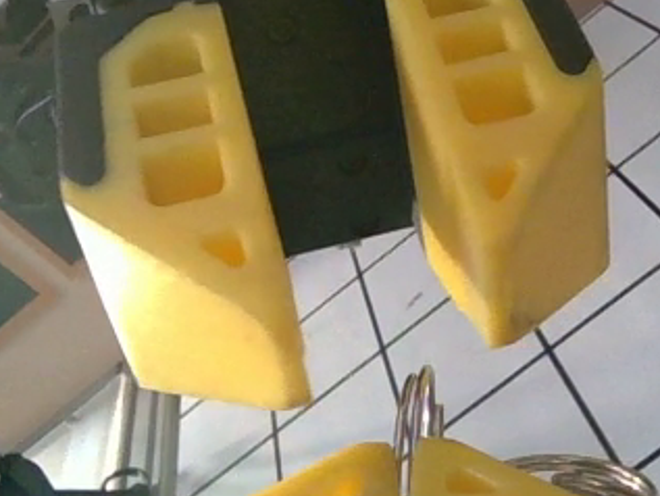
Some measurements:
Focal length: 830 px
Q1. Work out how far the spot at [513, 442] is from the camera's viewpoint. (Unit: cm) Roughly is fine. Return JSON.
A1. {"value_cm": 45}

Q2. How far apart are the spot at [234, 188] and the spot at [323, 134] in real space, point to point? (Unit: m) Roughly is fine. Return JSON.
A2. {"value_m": 0.06}

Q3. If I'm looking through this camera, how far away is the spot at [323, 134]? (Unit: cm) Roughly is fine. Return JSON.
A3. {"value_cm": 16}

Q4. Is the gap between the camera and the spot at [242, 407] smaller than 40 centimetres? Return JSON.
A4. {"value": false}

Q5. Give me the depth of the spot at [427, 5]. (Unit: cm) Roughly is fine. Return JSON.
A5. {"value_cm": 13}

